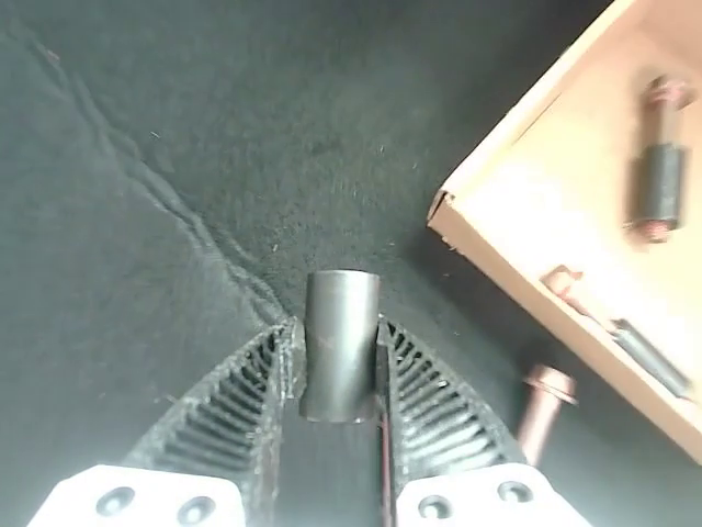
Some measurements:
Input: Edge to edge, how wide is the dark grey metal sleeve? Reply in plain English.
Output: roughly 0.7 inches
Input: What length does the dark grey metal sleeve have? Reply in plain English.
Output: Maybe 1.5 inches.
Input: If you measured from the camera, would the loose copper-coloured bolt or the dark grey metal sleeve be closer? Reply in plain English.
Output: The dark grey metal sleeve, it seems.
